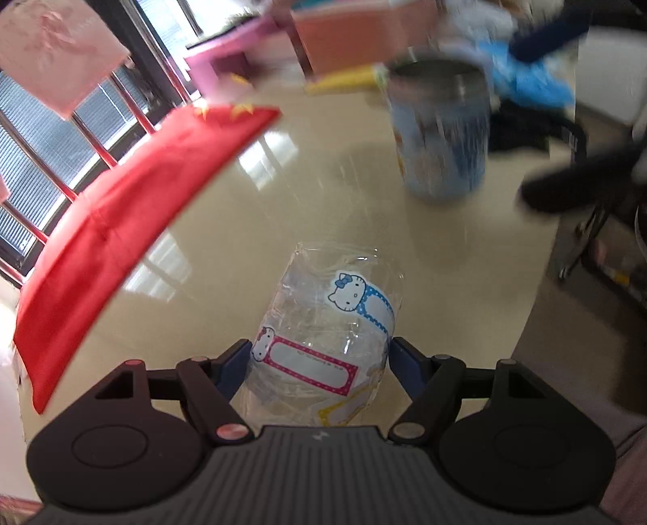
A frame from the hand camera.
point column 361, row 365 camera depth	114mm
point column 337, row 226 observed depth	272mm
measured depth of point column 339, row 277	129mm
